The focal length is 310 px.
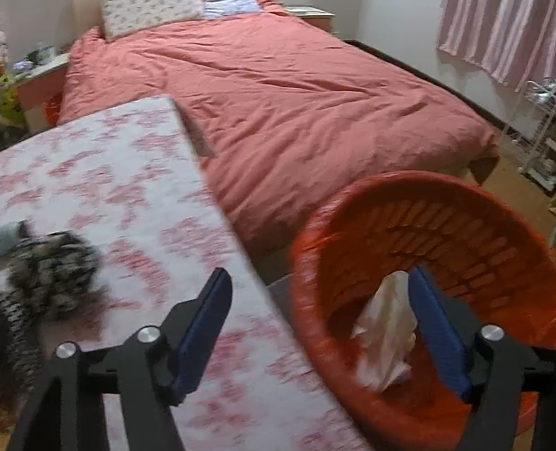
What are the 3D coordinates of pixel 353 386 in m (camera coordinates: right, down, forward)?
(0.043, 0.102, 0.170)

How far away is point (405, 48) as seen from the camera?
229.7 centimetres

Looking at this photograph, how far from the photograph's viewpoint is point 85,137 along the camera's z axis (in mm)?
323

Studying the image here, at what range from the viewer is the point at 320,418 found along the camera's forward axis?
0.151 m

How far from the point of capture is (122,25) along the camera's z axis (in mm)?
1406

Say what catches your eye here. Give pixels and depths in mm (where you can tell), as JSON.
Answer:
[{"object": "crumpled white tissue", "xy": [389, 332]}, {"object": "orange slatted basket", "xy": [424, 191], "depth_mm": 307}, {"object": "floral-cloth table", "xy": [122, 181], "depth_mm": 274}, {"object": "red cover", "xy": [273, 106], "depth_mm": 887}]

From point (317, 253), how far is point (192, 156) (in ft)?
0.533

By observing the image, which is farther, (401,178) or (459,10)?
(459,10)

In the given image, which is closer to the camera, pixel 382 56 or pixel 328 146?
pixel 328 146

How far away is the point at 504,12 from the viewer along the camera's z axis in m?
1.309

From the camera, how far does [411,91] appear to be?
3.267 feet

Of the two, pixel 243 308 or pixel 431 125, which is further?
pixel 431 125

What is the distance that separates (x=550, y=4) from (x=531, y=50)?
1.303ft

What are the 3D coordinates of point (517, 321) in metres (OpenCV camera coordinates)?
(0.252, 0.113, 0.250)

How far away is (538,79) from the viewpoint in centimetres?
132.9

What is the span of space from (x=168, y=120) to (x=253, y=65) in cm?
93.3

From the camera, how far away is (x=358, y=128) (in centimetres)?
79.1

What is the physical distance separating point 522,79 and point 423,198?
6.898 ft
